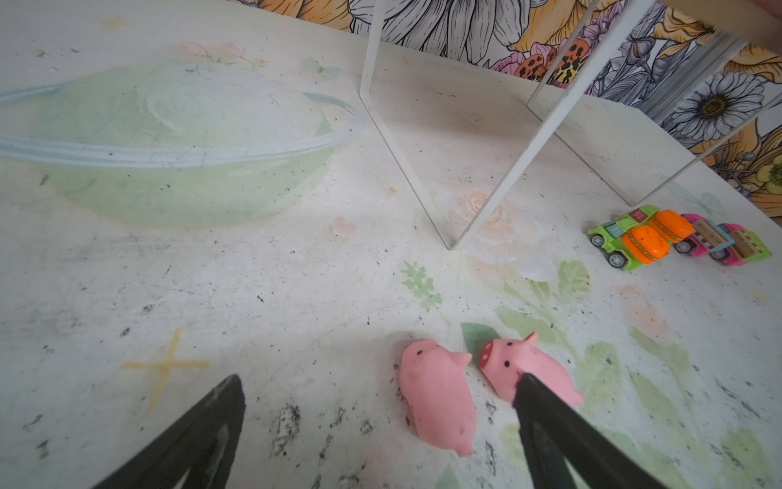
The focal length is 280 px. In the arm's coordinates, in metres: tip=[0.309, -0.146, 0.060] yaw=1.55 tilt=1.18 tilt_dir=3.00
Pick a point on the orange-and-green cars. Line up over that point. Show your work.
Orange-and-green cars: at (626, 241)
Going straight down, the gripper lands at: (351, 420)
Error right in the image: about 0.233 m
Error up in the image: about 0.128 m
Image right, in the arm's axes = (cos(yaw), sin(yaw)) = (cos(1.55), sin(1.55)) = (0.021, 1.000)
Image up, in the arm's axes = (-sin(yaw), cos(yaw)) = (-1.000, 0.021)
Move = error right * image right + error up * image up = 0.233 * (0.021, 1.000) + 0.128 * (-1.000, 0.021) = (-0.123, 0.236) m
Target = tip + move = (0.309, -0.146) + (-0.123, 0.236) = (0.186, 0.090) m
Distance to move = sqrt((-0.123)^2 + 0.236^2) = 0.266 m
Lined up to begin with (within 0.02 m)? 0.266 >= 0.02, so no
